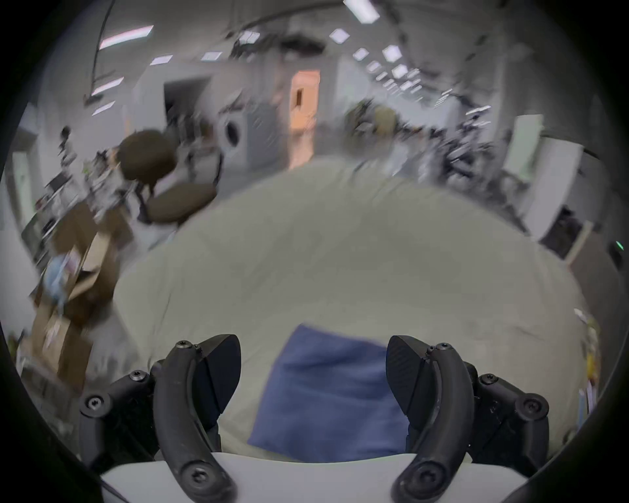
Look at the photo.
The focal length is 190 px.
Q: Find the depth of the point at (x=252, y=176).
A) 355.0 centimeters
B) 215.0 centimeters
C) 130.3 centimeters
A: B
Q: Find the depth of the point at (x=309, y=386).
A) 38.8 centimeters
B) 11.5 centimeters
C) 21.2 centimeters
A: C
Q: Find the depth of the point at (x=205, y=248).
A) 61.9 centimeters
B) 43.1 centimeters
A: B
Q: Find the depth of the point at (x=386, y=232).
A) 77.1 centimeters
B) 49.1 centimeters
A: B
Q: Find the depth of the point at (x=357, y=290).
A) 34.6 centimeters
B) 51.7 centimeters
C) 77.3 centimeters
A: A
